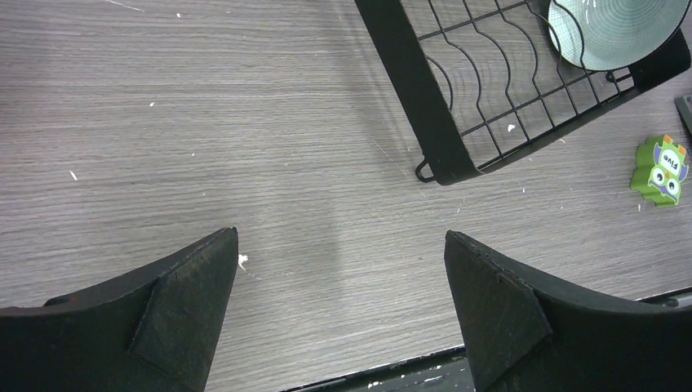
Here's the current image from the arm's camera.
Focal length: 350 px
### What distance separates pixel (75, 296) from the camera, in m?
0.079 meters.

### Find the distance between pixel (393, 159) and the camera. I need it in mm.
304 millimeters.

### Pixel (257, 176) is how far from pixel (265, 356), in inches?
5.2 inches.

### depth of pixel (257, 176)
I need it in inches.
10.6 inches.

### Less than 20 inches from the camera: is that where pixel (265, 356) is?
Yes.

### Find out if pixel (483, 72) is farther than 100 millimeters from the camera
Yes.

